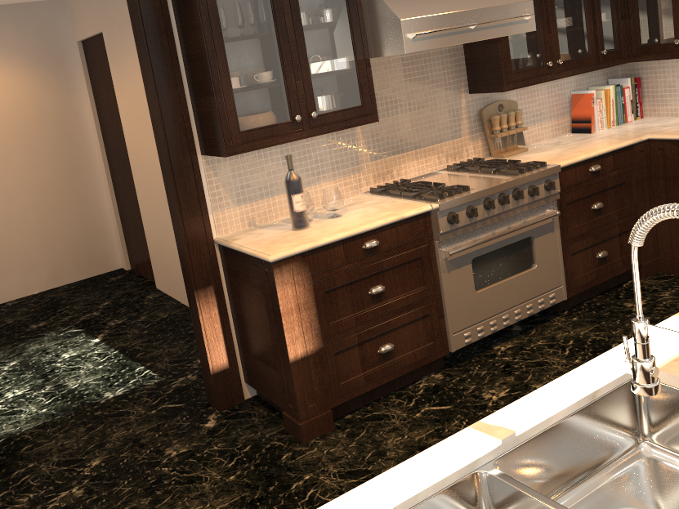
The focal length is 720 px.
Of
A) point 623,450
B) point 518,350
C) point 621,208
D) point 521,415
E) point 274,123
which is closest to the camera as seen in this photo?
point 521,415

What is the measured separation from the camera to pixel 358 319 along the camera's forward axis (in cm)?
353

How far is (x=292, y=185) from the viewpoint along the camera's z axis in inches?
138

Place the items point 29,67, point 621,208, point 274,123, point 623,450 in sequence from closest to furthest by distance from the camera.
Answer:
point 623,450, point 274,123, point 621,208, point 29,67

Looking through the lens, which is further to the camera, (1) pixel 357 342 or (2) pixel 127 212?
(2) pixel 127 212

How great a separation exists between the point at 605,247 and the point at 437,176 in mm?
1138

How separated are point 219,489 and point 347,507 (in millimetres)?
1925

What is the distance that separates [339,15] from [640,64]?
104 inches

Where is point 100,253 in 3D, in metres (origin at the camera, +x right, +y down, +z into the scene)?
(-2.29, -0.01, 6.92)

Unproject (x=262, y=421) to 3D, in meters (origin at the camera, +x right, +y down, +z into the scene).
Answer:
(-0.39, 0.83, 3.71)

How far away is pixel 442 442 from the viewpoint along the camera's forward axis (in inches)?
62.3

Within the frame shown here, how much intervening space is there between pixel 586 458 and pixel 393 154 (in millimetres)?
2748

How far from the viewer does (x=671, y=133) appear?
175 inches

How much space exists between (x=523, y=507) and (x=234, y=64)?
2451mm

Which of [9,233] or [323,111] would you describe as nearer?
[323,111]

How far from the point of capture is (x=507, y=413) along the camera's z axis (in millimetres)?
1652

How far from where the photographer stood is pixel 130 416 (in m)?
3.98

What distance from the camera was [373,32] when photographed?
3.61 meters

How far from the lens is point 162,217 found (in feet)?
18.3

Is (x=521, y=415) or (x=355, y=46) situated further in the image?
(x=355, y=46)

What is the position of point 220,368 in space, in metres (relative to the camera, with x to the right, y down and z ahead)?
(-0.62, 0.59, 3.84)

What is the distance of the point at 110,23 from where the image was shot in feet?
17.6

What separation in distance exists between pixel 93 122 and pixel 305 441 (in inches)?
170
